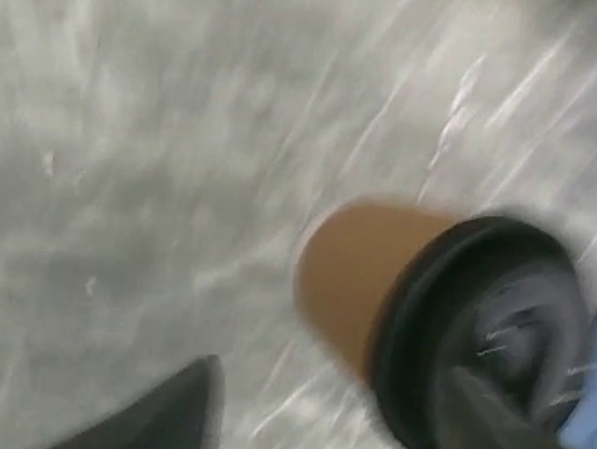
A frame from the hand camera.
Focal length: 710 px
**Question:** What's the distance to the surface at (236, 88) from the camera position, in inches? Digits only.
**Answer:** 10.4

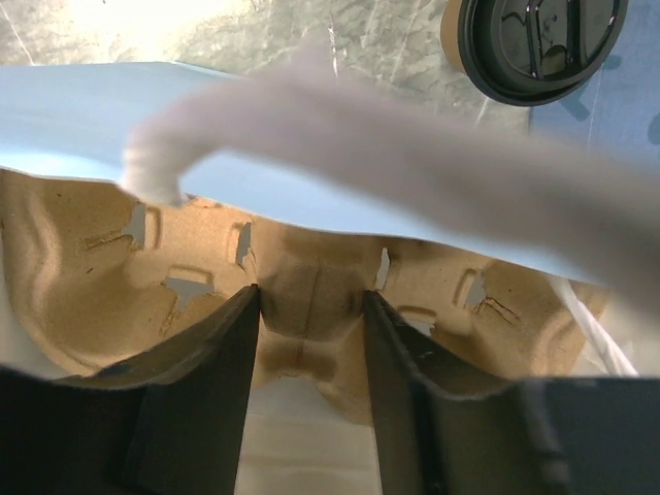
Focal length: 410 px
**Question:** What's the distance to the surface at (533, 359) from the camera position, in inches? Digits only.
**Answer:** 6.2

